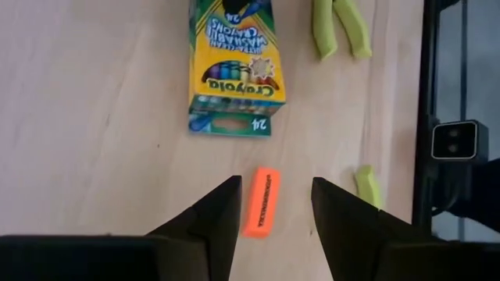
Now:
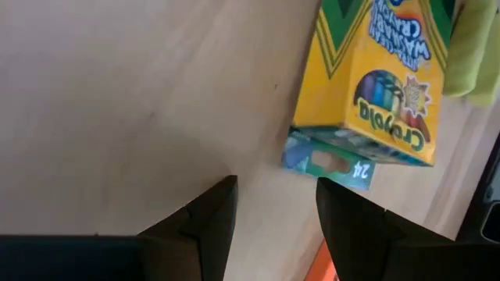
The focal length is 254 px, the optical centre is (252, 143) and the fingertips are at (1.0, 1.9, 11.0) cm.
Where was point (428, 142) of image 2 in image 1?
[278, 89]
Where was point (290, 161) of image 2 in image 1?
[196, 127]
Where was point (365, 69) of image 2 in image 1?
[209, 63]
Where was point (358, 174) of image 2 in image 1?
[258, 127]
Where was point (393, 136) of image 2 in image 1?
[245, 93]
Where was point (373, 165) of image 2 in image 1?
[269, 119]
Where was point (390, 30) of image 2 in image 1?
[232, 38]
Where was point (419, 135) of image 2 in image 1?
[269, 87]
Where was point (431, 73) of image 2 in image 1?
[270, 51]
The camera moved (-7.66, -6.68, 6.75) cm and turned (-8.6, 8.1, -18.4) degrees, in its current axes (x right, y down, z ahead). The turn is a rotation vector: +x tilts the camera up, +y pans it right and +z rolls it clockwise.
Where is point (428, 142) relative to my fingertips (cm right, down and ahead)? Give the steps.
Same point in image 1: (278, 89)
Lens distortion: small
Without the rotation = (278, 89) rotated by (8.6, -8.1, 18.4) degrees = (265, 55)
Disparity in x = 265 - 428 = -163 px
Pixels from centre = 265 - 252 = 13 px
Depth = (focal length * move right - pixels from centre * move ahead) / disparity = (254 * (-7.66) - 13 * 6.75) / (-163) = (-1945.64 - 87.75) / (-163) = -2033.39 / (-163) = 12.5 cm
Right of the camera = (x - centre x) * depth / focal length = (428 - 252) * 12.5 / 254 = 8.7 cm
Down from the camera = (y - centre y) * depth / focal length = (142 - 143) * 12.5 / 254 = 0.0 cm
From the fingertips = (right, down, depth) - fingertips = (8.7, 0.0, 12.5) - (1.0, 1.9, 11.0) = (7.7, -1.9, 1.5) cm
Would the fingertips close on that exact spot? no
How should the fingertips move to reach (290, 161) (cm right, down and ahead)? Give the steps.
Same point in image 1: (196, 127)
Lens distortion: small
Without the rotation = (196, 127) rotated by (8.6, -8.1, 18.4) degrees = (170, 63)
Disparity in x = 170 - 290 = -120 px
Pixels from centre = 170 - 252 = -82 px
Depth = (focal length * move right - pixels from centre * move ahead) / disparity = (254 * (-7.66) - (-82) * 6.75) / (-120) = (-1945.64 - (-553.5)) / (-120) = -1392.14 / (-120) = 11.6 cm
Right of the camera = (x - centre x) * depth / focal length = (290 - 252) * 11.6 / 254 = 1.7 cm
Down from the camera = (y - centre y) * depth / focal length = (161 - 143) * 11.6 / 254 = 0.8 cm
From the fingertips = (right, down, depth) - fingertips = (1.7, 0.8, 11.6) - (1.0, 1.9, 11.0) = (0.7, -1.1, 0.6) cm
Would the fingertips close on that exact spot? maybe
